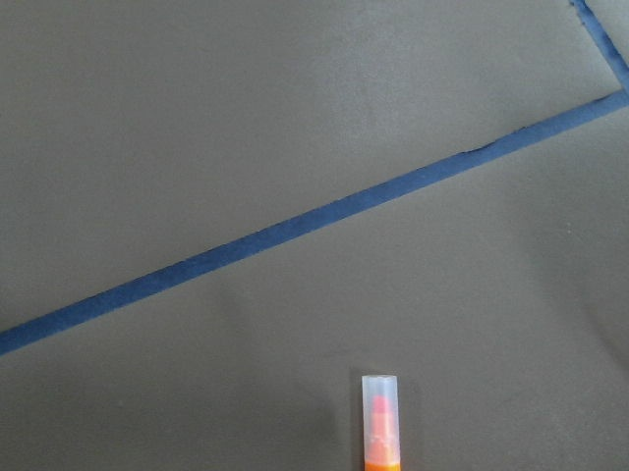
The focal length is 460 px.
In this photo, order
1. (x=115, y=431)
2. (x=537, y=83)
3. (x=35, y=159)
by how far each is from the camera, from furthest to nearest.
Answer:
1. (x=537, y=83)
2. (x=35, y=159)
3. (x=115, y=431)

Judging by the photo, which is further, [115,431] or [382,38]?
[382,38]

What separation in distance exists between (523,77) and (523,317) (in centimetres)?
13.4

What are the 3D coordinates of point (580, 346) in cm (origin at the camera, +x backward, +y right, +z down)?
(-22.4, 13.0, 5.3)

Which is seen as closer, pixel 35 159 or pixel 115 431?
pixel 115 431

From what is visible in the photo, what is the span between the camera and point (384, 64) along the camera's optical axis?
0.826 ft

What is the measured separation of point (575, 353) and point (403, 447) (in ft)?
0.316

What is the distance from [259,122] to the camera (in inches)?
9.44

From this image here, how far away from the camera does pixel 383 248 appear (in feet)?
0.750

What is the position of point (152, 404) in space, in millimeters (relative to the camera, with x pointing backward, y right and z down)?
(-206, -73, 75)

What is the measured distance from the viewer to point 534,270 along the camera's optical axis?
23.1 cm

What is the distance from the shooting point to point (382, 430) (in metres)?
0.207

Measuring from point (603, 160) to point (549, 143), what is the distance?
0.101ft

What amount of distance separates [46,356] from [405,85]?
22.4 centimetres

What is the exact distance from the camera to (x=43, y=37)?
24.3 centimetres

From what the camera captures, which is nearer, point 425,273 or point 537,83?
point 425,273

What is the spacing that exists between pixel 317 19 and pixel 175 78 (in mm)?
86

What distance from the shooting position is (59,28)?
0.244 m

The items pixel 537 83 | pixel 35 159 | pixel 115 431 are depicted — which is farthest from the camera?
pixel 537 83

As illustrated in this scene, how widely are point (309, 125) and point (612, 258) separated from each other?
0.172 meters

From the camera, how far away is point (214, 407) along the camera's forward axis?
207mm

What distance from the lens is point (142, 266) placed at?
0.219m

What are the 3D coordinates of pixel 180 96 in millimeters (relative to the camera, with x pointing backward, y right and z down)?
(-240, -71, -74)
